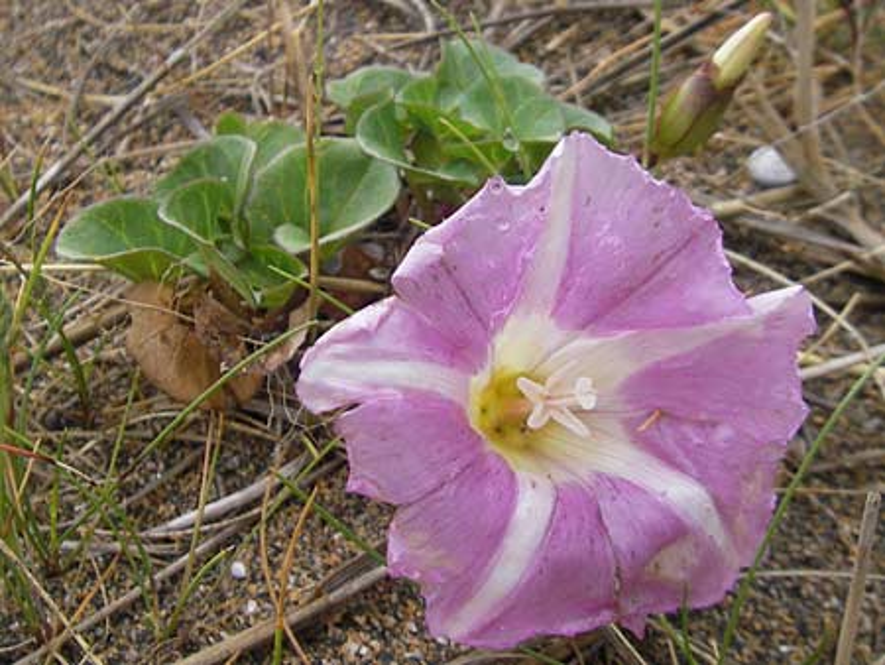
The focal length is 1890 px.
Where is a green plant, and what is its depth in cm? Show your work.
Pixel: (235, 213)
Endpoints: (61, 252), (396, 178)
Size in the image = sqrt((396 - 61)^2 + (252 - 178)^2) = 343 px
Actual size ≈ 3.5 cm
Distance = focal length * actual size / size in the image = 1890 * 3.5 / 343 = 19.3 cm
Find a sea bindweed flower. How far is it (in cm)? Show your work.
Pixel: (565, 406)
Endpoints: (455, 638), (671, 189)
Size in the image = sqrt((671 - 455)^2 + (638 - 189)^2) = 498 px
Actual size ≈ 4.4 cm
Distance = focal length * actual size / size in the image = 1890 * 4.4 / 498 = 16.7 cm
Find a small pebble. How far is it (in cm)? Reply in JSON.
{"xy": [769, 168], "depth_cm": 23.7}
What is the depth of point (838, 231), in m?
0.232
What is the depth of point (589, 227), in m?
0.164
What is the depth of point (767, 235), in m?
0.231
